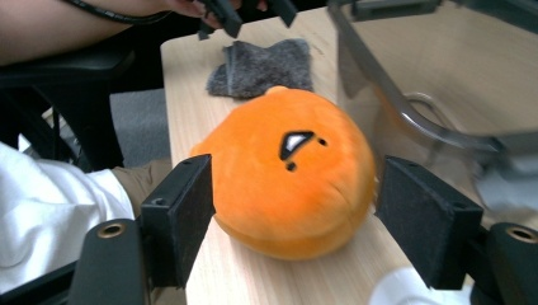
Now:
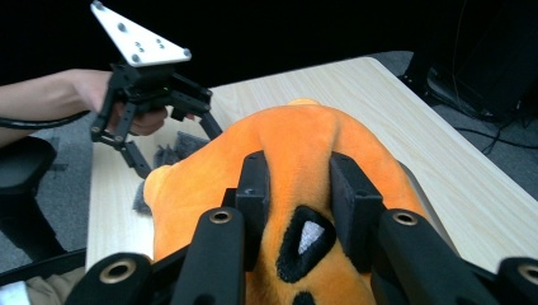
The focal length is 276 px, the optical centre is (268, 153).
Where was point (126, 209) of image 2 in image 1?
[199, 97]
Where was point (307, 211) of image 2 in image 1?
moved
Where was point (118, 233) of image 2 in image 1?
[194, 111]
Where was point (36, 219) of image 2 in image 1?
[109, 136]
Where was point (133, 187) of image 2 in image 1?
[203, 83]
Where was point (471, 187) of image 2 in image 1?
out of view
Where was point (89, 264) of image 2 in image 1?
[170, 131]
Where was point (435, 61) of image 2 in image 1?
hidden
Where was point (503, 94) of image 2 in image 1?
out of view
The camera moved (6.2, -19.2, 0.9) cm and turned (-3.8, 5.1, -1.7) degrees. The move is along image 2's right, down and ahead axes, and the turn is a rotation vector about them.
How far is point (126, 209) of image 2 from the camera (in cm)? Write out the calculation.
In image 1: (199, 97)
Lens distortion: small
Without the rotation = (199, 97) rotated by (3.8, -5.1, 1.7) degrees = (173, 73)
Shift in y = 73 - 209 = -136 px
Pixels from centre = 73 - 153 = -80 px
Depth = (focal length * move down - pixels from centre * move ahead) / shift = (276 * (-19.2) - (-80) * 0.9) / (-136) = (-5299.2 - (-72)) / (-136) = -5227.2 / (-136) = 38.4 cm
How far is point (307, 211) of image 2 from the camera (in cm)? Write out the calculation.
In image 1: it moved, so can't triangulate
Estimated depth ≈ 8.6 cm
